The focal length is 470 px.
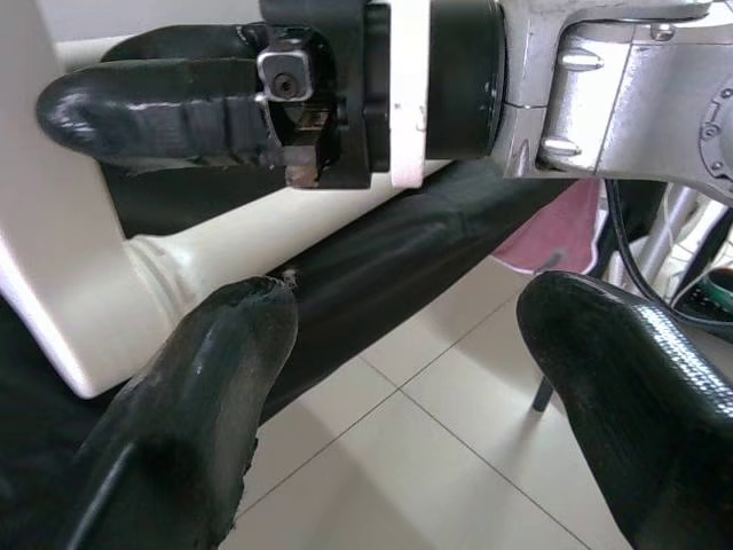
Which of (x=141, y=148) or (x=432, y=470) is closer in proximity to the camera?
(x=141, y=148)

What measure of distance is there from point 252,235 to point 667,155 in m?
0.186

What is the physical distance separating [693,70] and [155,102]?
131mm

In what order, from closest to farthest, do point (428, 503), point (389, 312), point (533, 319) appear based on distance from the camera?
point (533, 319), point (389, 312), point (428, 503)

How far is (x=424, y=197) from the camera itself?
32.8 cm

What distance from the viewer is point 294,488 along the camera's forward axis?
0.863 metres

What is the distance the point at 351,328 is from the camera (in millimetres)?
255

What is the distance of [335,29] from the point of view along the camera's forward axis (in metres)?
0.105

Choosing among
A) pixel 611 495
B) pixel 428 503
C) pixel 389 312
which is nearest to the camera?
pixel 611 495

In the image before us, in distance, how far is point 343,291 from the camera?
25.3 centimetres

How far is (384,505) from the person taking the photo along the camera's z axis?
84.6 cm

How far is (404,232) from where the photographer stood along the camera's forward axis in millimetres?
298

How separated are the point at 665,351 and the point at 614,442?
0.016 metres

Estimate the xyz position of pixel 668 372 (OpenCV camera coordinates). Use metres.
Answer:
(0.040, 0.014, 0.062)

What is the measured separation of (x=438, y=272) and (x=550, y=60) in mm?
197

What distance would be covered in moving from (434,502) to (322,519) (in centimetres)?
20.6

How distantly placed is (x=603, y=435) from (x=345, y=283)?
19.4 cm

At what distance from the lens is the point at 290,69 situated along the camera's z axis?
103mm

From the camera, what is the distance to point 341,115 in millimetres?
115

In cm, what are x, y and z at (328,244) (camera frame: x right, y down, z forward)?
(-2.6, -1.6, 28.0)

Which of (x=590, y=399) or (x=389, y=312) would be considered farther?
(x=389, y=312)

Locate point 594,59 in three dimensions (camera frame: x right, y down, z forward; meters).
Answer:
(0.055, -0.052, 0.115)

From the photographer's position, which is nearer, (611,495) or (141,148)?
(611,495)
